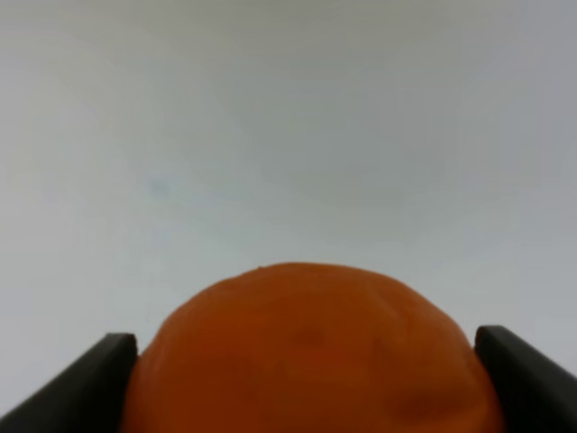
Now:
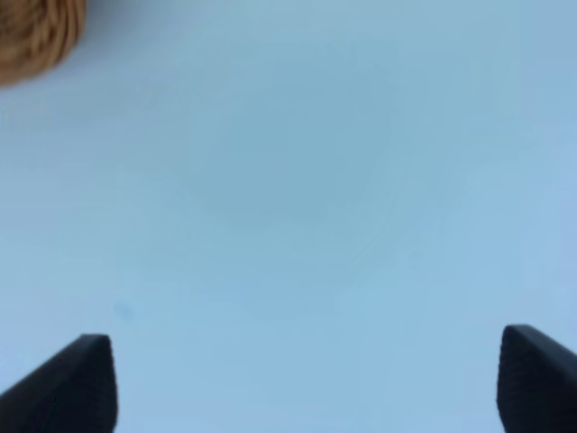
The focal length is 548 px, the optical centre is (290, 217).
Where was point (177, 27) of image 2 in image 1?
out of view
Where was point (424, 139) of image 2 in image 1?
out of view
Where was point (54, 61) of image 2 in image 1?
out of view
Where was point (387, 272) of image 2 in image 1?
out of view
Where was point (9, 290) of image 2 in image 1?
[215, 237]
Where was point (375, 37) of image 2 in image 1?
out of view
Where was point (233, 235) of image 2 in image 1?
[494, 256]
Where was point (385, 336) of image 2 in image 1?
out of view
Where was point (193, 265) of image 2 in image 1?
[433, 275]
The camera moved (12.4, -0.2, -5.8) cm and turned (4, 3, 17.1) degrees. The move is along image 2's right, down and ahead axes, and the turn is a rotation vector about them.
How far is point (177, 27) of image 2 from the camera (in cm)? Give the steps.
Match in image 1: out of view, so can't triangulate
Depth by eye ≈ 31.8 cm
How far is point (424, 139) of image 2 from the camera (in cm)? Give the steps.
Match in image 1: out of view, so can't triangulate
Depth by eye ≈ 32.7 cm
